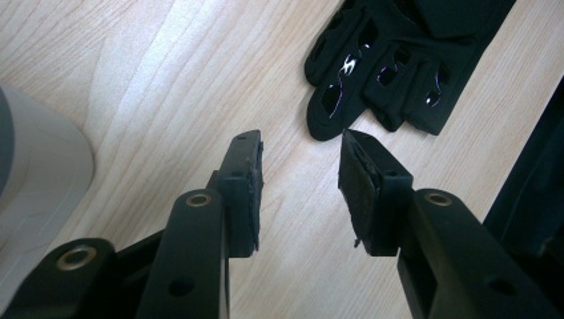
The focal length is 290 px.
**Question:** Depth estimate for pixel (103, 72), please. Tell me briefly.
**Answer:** I'd estimate 6.3 inches.

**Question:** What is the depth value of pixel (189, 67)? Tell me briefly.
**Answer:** Around 6.6 inches.

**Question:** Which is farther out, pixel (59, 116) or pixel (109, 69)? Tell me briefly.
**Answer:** Pixel (109, 69) is more distant.

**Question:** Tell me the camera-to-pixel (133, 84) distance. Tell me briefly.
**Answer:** It's about 6.4 inches away.

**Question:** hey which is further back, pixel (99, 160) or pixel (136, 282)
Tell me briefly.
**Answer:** Pixel (99, 160) is more distant.

